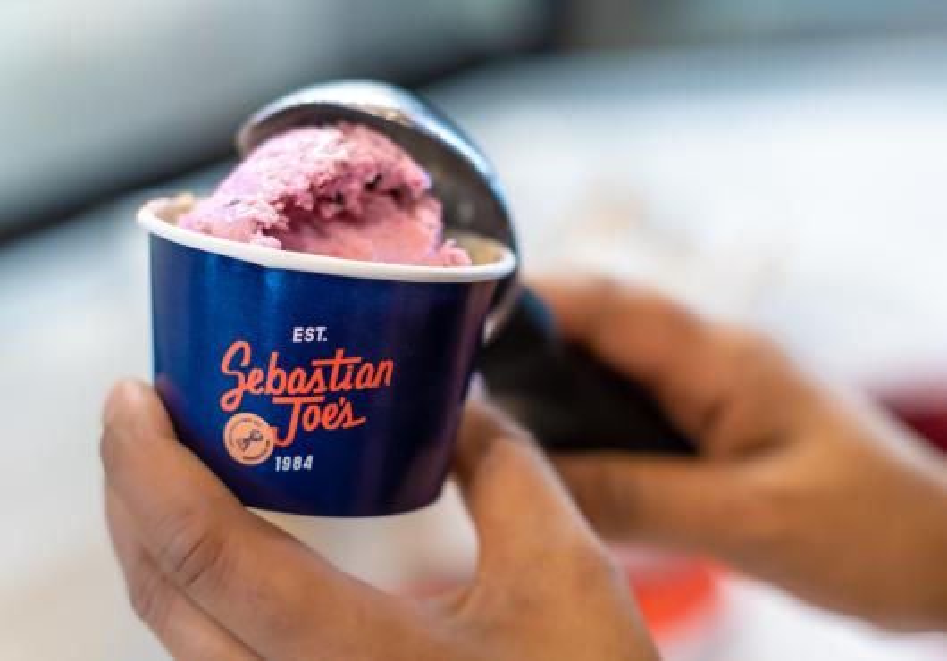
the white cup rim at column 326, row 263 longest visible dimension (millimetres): 86
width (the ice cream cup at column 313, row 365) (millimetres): 75
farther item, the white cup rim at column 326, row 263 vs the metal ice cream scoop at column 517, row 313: metal ice cream scoop
